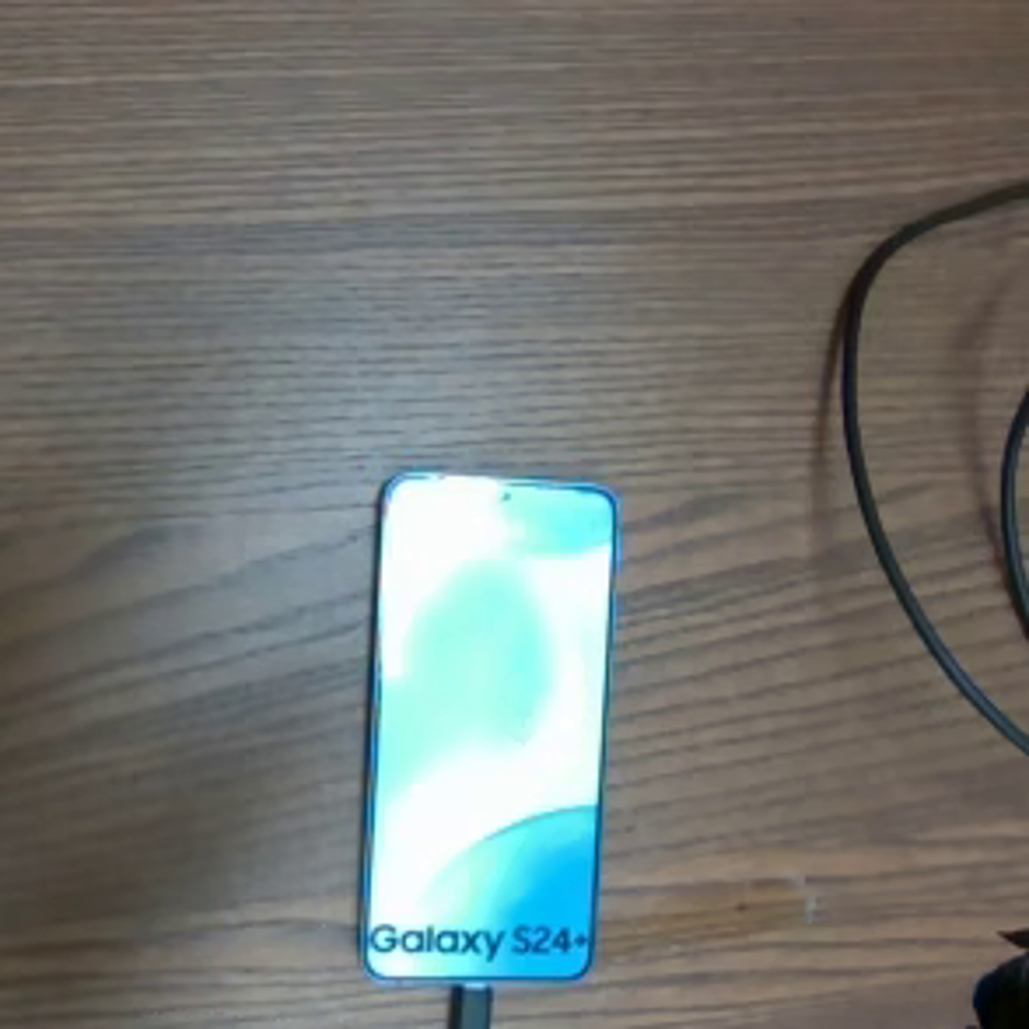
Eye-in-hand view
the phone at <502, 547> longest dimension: 15.6 cm
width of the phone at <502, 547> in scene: 7.3 cm
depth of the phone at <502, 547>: 35.3 cm
